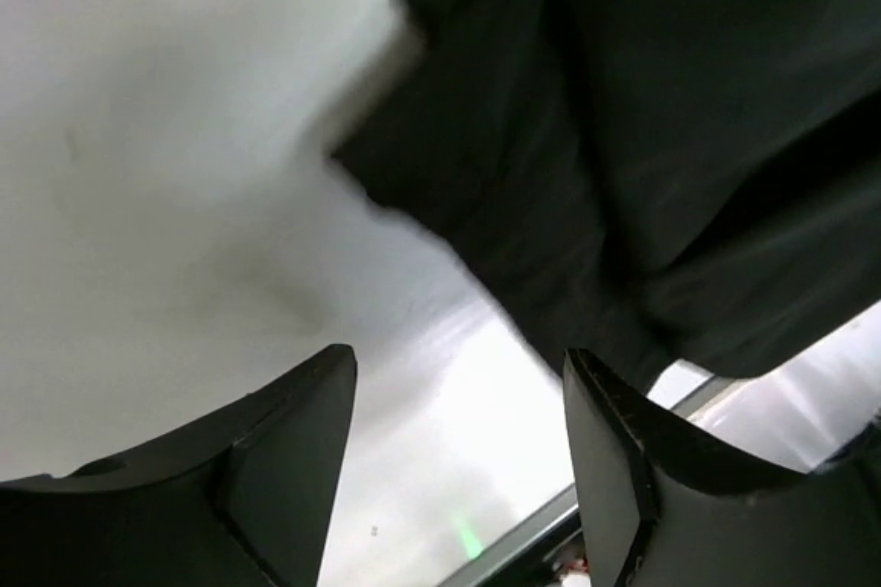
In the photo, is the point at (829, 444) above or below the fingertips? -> below
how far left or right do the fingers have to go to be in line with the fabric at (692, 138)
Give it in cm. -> 4.7cm right
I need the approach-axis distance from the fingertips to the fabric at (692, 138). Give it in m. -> 0.017m
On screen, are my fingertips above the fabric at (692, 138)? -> no
